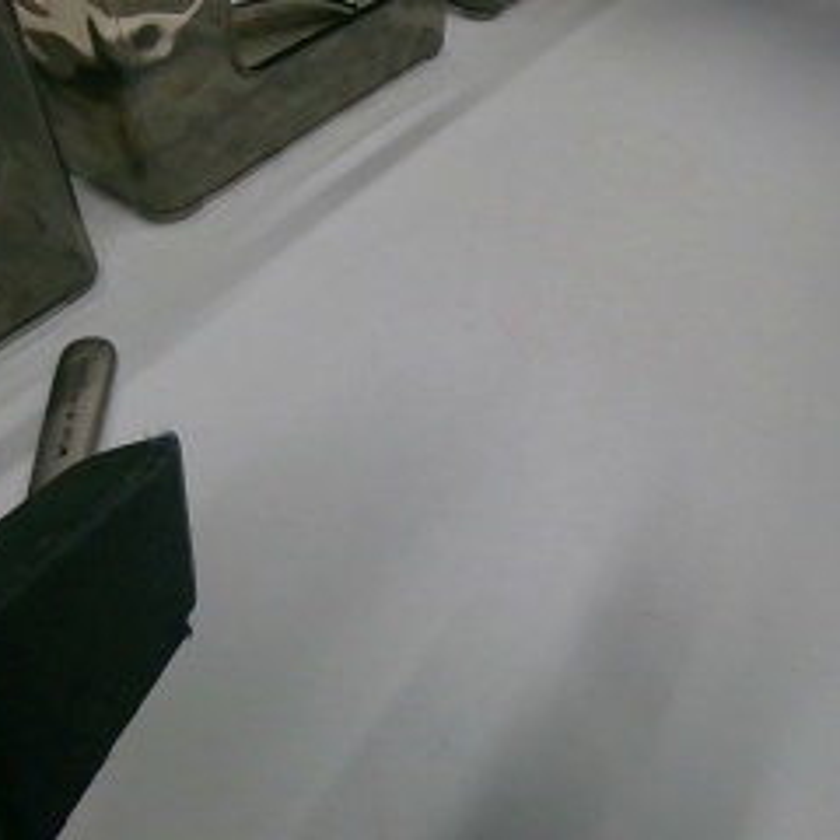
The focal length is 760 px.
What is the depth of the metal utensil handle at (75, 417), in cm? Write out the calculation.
True size: about 1.4 cm
Edges: (45, 410), (103, 424)
Size in the image = sqrt((103 - 45)^2 + (424 - 410)^2) = 60 px
Distance from the camera = focal length * true size / size in the image = 760 * 1.4 / 60 = 17.7 cm
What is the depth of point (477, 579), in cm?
16.0
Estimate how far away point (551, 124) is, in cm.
27.8
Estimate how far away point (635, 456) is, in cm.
18.5
